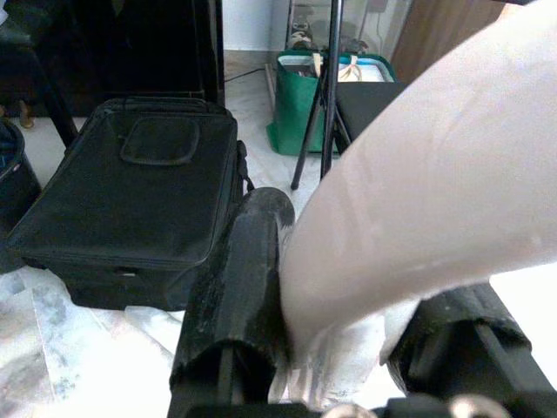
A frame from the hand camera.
From where this photo was taken, how far away is the spot at pixel x=382, y=165 in centimetres?
Answer:
7.2 centimeters.
Where along the depth axis is the spot at pixel x=429, y=15, counting from the camera in centimetres?
Answer:
Approximately 114.9 centimeters.
The spot at pixel x=497, y=99 from the spot at pixel x=132, y=320, distance in centimetres?
Answer:
I'd say 87.6 centimeters.
